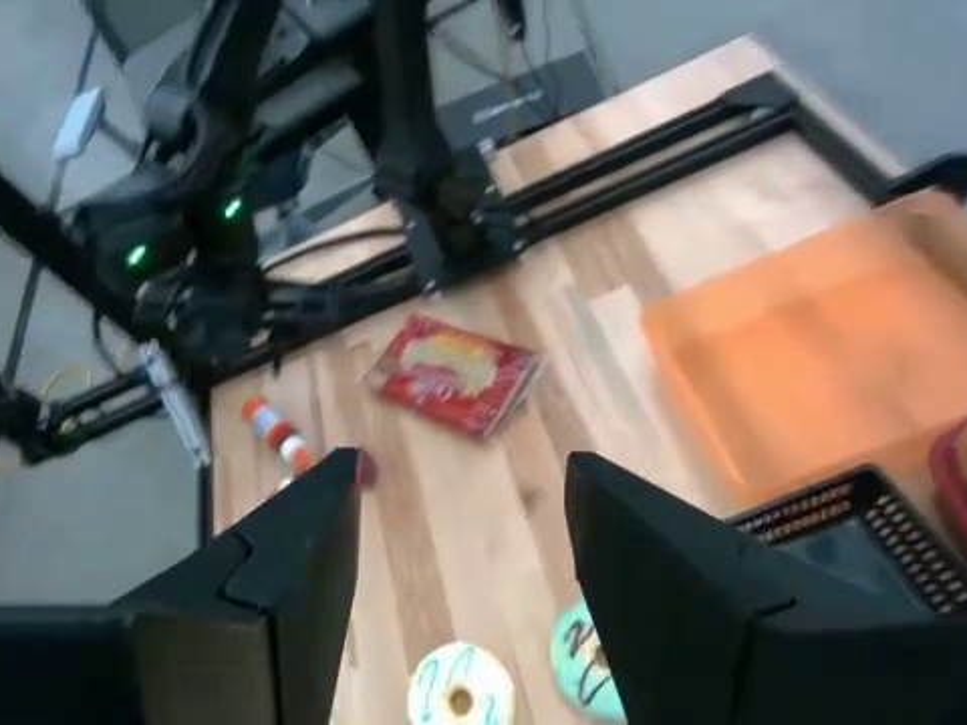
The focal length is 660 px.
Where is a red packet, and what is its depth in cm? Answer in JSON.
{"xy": [446, 371], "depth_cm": 68.1}
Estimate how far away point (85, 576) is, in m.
1.898
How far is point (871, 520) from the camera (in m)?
0.462
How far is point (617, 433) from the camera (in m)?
0.586
